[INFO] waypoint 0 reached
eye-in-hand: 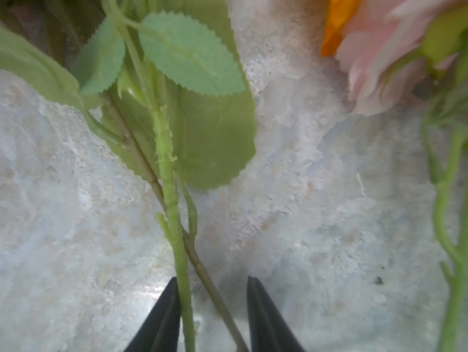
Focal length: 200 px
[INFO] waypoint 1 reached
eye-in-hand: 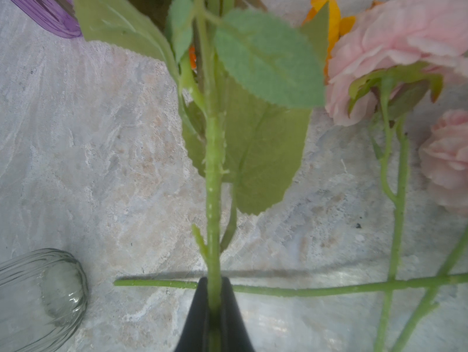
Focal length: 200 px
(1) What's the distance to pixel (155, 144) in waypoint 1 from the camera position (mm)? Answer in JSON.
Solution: {"result_mm": 209}
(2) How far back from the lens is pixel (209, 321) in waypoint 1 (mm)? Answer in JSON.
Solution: {"result_mm": 66}
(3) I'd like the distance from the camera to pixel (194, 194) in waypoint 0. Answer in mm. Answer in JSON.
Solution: {"result_mm": 99}
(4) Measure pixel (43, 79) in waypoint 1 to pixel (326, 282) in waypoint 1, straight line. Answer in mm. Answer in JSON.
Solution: {"result_mm": 423}
